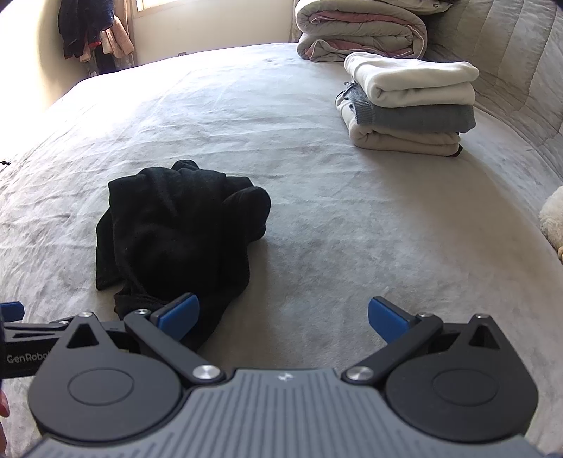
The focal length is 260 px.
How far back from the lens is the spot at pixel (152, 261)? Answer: 7.1 inches
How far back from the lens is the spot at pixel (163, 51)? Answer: 74.1 inches
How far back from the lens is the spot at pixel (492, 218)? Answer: 10.5 inches
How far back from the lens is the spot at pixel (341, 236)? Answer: 10.1 inches
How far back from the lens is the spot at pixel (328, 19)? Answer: 27.5 inches
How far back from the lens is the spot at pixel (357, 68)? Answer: 12.8 inches
